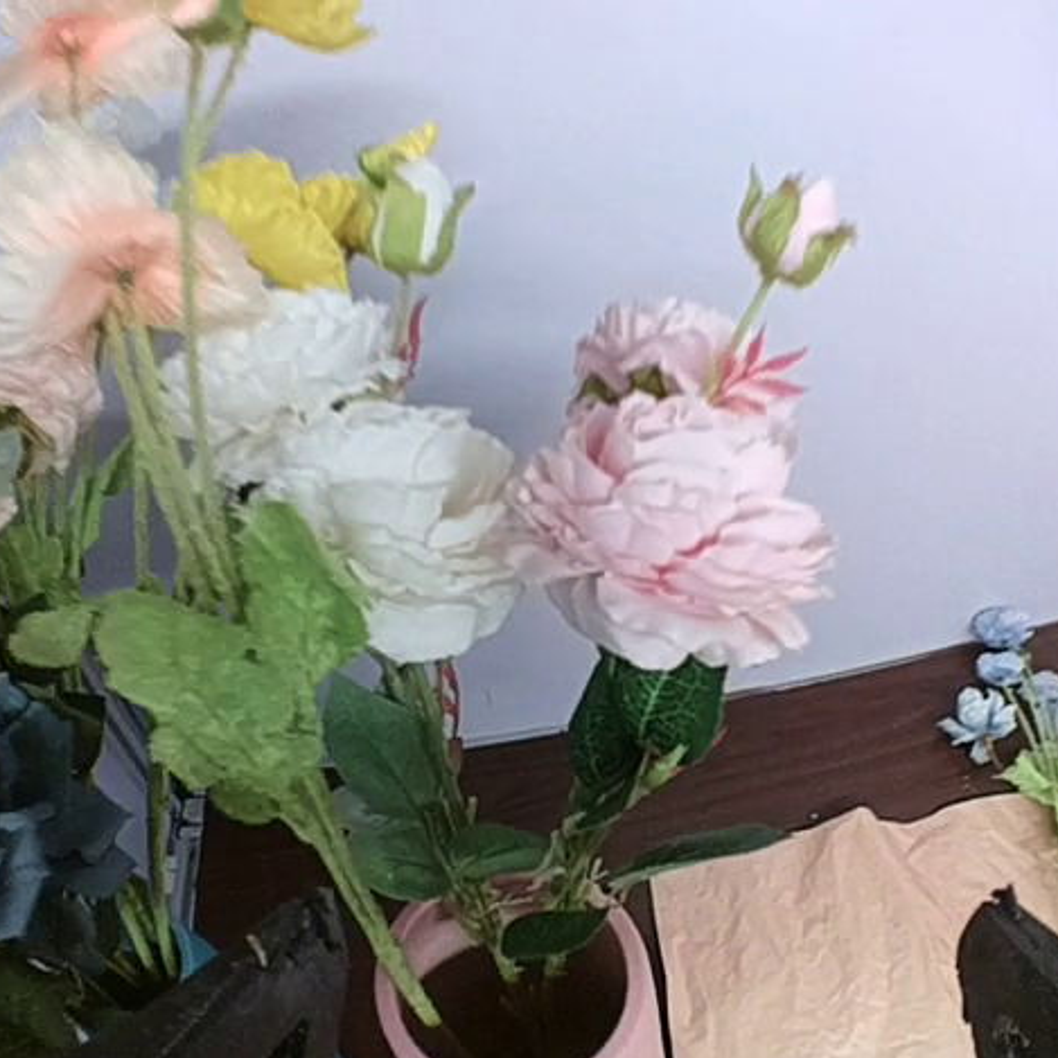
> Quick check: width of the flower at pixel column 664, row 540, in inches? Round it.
3
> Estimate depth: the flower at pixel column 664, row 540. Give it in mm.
148
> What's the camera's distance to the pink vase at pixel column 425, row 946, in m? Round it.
0.24
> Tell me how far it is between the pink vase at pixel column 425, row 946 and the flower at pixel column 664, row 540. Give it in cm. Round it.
18
